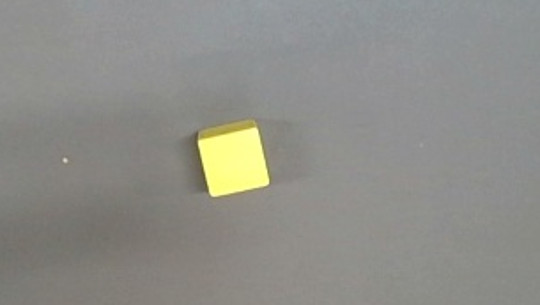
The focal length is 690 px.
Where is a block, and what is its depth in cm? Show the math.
Pixel: (232, 155)
Edges: (225, 124), (240, 191)
Size in pixels = sqrt((240 - 225)^2 + (191 - 124)^2) = 69 px
Real size ≈ 5.6 cm
Distance = focal length * real size / size in pixels = 690 * 5.6 / 69 = 56.0 cm
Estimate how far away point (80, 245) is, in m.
0.62
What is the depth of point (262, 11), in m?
0.58
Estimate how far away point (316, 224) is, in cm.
60.9
